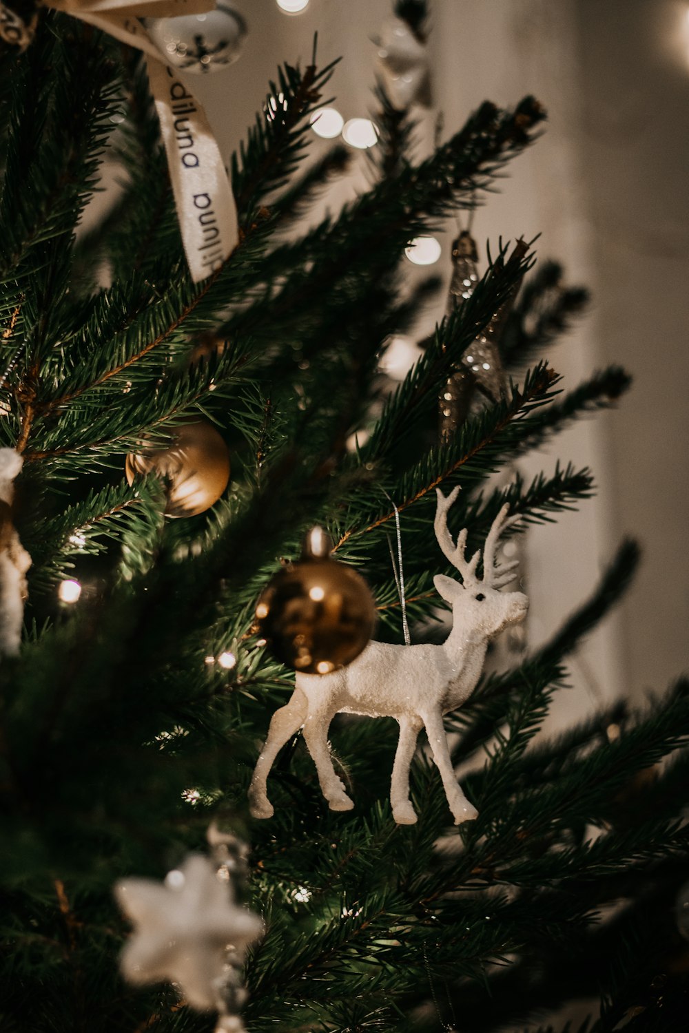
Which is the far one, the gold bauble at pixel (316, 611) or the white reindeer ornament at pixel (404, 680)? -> The white reindeer ornament
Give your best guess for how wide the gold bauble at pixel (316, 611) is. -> 3.8 centimetres
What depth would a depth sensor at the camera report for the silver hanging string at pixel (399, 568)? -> 47.1 centimetres
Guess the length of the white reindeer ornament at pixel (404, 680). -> 14.3 centimetres
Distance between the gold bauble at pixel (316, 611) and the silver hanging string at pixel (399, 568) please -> 9.7 centimetres
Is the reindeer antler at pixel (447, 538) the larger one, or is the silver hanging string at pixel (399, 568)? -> The silver hanging string
